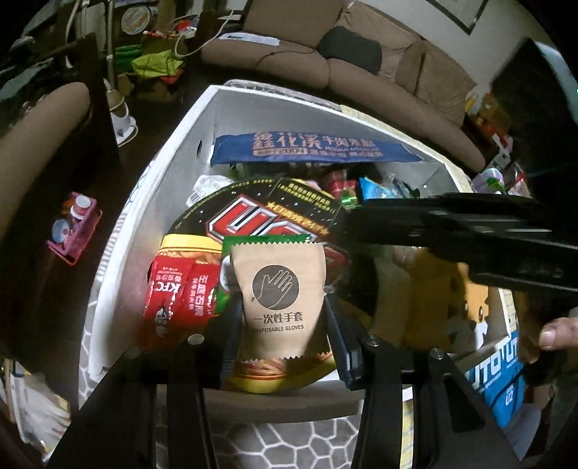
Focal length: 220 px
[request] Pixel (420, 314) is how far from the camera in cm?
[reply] 16.1
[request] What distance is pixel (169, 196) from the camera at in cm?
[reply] 15.8
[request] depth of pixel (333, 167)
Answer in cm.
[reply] 25.7
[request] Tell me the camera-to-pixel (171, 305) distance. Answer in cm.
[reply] 12.9
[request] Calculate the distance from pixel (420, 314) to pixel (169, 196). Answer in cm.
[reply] 23.4
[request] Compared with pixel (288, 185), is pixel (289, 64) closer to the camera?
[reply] no
